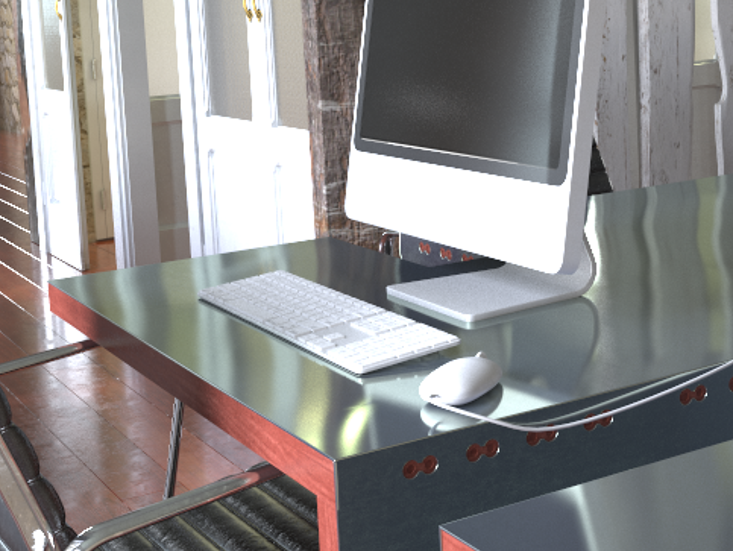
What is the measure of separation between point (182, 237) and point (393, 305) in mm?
3708

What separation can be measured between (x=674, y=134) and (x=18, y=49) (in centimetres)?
378

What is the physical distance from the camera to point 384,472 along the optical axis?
112cm

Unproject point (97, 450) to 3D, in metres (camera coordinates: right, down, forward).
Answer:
(-0.66, 0.42, 3.45)

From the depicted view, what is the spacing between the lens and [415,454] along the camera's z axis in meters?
1.13

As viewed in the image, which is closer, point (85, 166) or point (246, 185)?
point (246, 185)

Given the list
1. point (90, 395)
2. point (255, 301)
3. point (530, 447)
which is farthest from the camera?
point (90, 395)

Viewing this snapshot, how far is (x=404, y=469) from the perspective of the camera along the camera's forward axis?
113 centimetres

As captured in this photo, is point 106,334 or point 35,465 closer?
point 35,465

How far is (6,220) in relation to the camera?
7031 mm

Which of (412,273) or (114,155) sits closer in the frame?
(412,273)

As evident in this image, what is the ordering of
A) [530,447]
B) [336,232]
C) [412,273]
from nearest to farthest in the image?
[530,447] → [412,273] → [336,232]

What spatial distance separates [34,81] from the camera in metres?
5.91

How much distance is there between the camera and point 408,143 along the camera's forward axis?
1.63 m

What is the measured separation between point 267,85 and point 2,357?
1.35 metres

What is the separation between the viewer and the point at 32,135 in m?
6.03

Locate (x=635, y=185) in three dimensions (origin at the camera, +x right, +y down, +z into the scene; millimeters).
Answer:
(1044, -344, 5178)

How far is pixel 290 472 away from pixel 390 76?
2.11 ft

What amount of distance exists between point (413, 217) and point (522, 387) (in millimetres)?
412

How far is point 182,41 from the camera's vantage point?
13.8ft

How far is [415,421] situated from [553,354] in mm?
226

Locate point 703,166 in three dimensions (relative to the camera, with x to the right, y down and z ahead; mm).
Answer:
(1360, -435, 5352)

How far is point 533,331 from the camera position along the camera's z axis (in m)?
1.43
